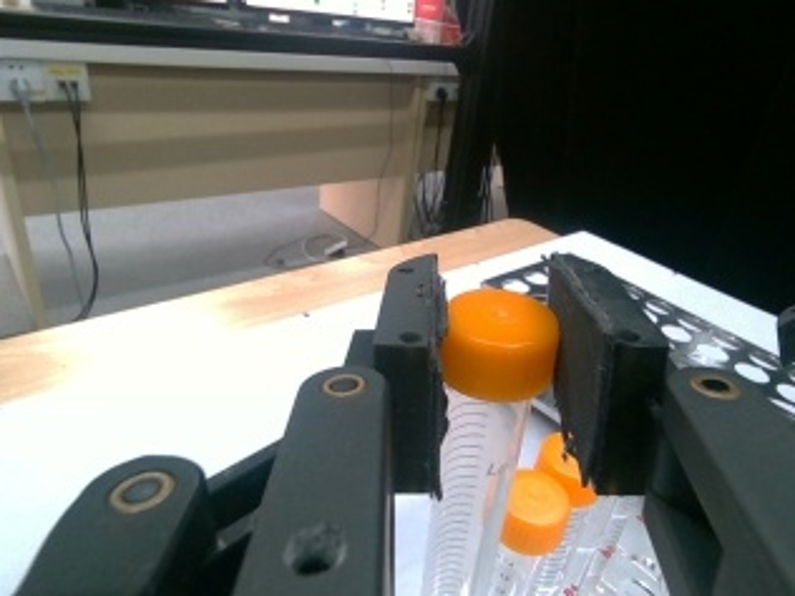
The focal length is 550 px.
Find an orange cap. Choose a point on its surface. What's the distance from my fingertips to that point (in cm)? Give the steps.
Where the fingertips would meet: at (486, 304), depth ≈ 11.2 cm
Orange cap: at (539, 504), depth ≈ 14.5 cm
Forward = object depth - fingertip depth = 14.5 - 11.2 = 3.3 cm
Right of the fingertips ≈ 1.7 cm
Down from the fingertips ≈ 5.4 cm
Total distance = √(forward² + right² + down²) = √(3.3² + 1.7² + 5.4²) = 6.6 cm
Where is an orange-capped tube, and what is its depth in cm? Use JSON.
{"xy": [499, 345], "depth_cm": 9.4}
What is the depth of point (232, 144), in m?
1.513
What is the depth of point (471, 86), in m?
1.520
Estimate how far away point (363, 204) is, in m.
2.134
